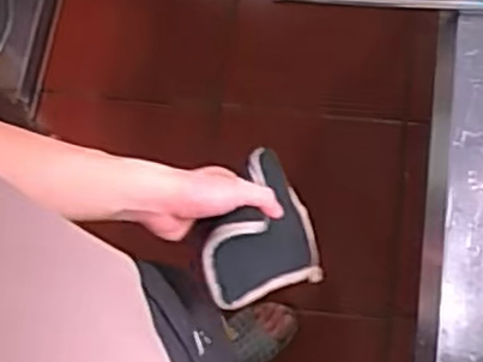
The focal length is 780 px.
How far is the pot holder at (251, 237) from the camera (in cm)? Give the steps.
Endpoints: (254, 149), (301, 284)
Real size ≈ 14.0 cm
Apparent size = √((301 - 254)² + (284 - 149)²) = 143 px
Depth = focal length × real size / apparent size = 780 × 14.0 / 143 = 76.4 cm
